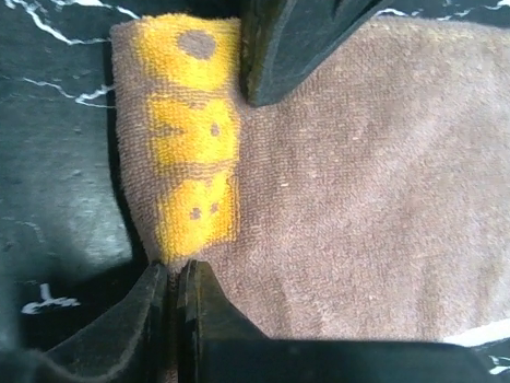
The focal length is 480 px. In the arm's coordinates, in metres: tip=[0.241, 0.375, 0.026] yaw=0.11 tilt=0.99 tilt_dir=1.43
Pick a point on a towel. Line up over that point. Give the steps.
Towel: pixel (416, 178)
Going straight down, the gripper lands at: (170, 269)
Offset right in the picture ≈ 0.100 m
Offset up in the picture ≈ 0.034 m
Picture right, in the arm's axes = (cos(yaw), sin(yaw)) = (cos(0.11), sin(0.11)) = (0.994, 0.110)
Picture up, in the arm's axes = (-sin(yaw), cos(yaw)) = (-0.110, 0.994)
Move = offset right × picture right + offset up × picture up = 0.100 × (0.994, 0.110) + 0.034 × (-0.110, 0.994) = (0.096, 0.045) m
New position = tip + move = (0.241, 0.375) + (0.096, 0.045) = (0.337, 0.420) m
Length of the move = √(0.096² + 0.045²) = 0.106 m
Lined up before the move (within 0.02 m)? 0.106 ≥ 0.02, so no
